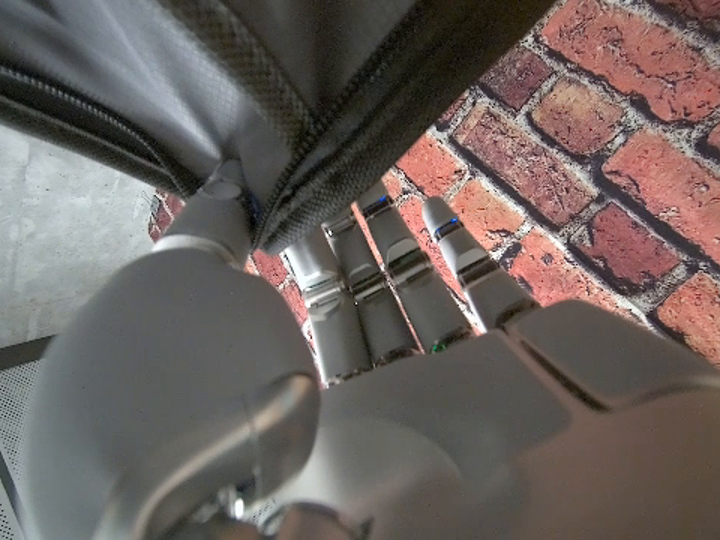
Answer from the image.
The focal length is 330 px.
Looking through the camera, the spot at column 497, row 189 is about 43 cm away.
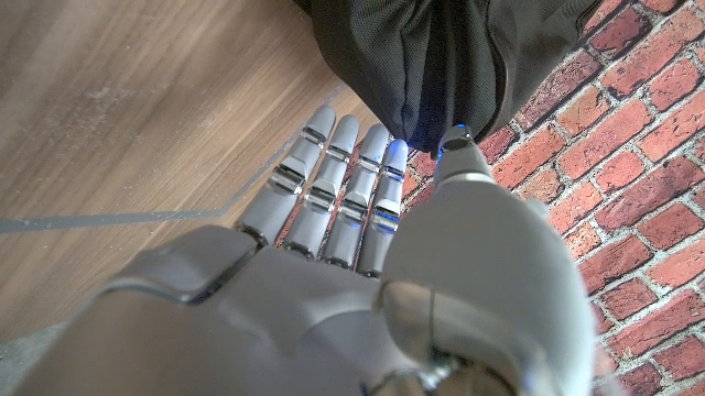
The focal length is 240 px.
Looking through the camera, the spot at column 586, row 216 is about 53 cm away.
